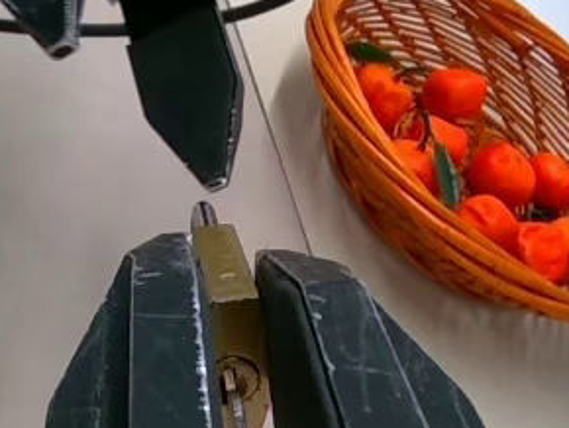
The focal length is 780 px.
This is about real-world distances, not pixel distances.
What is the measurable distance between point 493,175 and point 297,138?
0.121 meters

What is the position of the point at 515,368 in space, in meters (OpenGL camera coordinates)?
(0.130, -0.088, -0.461)

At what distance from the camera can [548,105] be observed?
1.819 ft

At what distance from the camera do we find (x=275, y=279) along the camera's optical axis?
8.8cm

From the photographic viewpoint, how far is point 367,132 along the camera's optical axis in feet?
1.272

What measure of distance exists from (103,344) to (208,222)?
53 mm

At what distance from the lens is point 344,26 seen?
50.0cm

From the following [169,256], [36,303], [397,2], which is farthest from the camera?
[397,2]

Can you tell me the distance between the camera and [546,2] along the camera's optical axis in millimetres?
799

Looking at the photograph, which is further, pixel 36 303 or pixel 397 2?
pixel 397 2

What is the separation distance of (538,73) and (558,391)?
21.5 cm

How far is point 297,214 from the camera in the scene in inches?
16.57

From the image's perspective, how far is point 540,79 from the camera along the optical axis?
1.821 ft

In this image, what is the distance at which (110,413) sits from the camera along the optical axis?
6.3cm

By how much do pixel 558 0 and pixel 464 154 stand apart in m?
0.392

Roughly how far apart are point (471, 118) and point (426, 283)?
15.6 cm

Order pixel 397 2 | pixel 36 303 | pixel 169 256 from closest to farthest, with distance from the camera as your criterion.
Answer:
pixel 169 256 < pixel 36 303 < pixel 397 2

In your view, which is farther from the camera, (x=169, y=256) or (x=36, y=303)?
(x=36, y=303)

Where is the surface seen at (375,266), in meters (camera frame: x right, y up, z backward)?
(0.049, -0.028, -0.434)

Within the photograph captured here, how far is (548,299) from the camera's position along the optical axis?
0.388 m

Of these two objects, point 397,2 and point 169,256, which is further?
point 397,2

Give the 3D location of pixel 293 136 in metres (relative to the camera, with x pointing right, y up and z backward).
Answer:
(0.004, 0.046, -0.458)

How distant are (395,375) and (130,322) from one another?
0.025 metres
